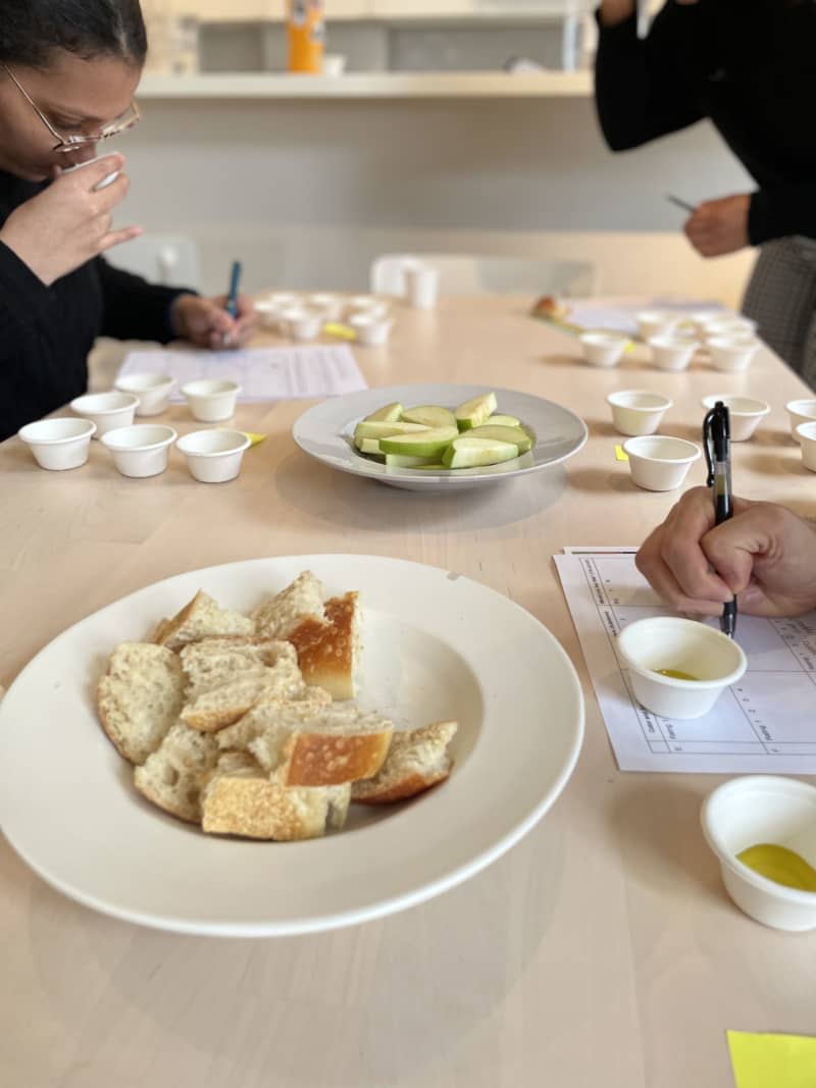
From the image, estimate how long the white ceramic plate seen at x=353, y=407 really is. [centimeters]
23.8 cm or so.
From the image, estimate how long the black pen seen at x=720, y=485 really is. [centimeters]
15.0 cm or so.
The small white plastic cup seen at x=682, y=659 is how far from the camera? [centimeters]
Roughly 62.2 cm from the viewpoint.
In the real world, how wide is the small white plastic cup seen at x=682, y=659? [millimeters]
roughly 70 mm
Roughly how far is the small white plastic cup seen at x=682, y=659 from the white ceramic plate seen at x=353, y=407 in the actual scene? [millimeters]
It's about 425 mm.
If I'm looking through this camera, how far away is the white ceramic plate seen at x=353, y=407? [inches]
37.2 in.
